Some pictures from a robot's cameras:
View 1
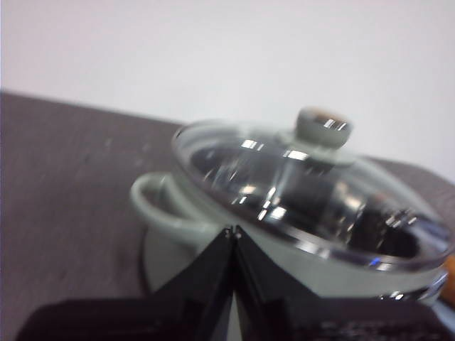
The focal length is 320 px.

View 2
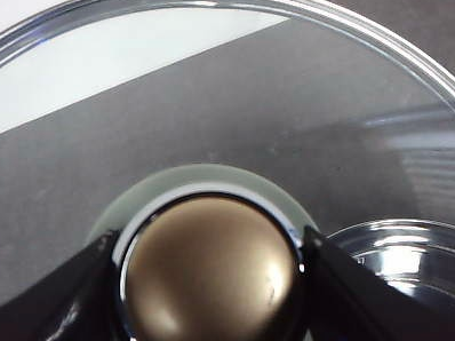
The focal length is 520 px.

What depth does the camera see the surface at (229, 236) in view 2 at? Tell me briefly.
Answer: 0.110 metres.
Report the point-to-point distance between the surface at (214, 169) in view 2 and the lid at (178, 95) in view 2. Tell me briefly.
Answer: Around 0.574 metres, point to point.
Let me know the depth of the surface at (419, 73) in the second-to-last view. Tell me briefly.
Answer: I'd say 0.844 metres.
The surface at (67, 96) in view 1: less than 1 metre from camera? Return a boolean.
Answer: true
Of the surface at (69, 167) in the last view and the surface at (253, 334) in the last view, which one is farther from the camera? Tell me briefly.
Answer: That's the surface at (69, 167) in the last view.
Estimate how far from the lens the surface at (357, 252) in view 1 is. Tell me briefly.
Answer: 0.201 metres or so.
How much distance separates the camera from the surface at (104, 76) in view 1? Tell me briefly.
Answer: I'd say 0.681 metres.
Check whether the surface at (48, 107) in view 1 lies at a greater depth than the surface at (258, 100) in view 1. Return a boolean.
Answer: false
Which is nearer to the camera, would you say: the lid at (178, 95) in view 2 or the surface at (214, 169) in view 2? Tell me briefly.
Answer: I'd say the surface at (214, 169) in view 2.
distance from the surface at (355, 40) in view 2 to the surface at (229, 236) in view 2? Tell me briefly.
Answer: About 0.113 metres apart.
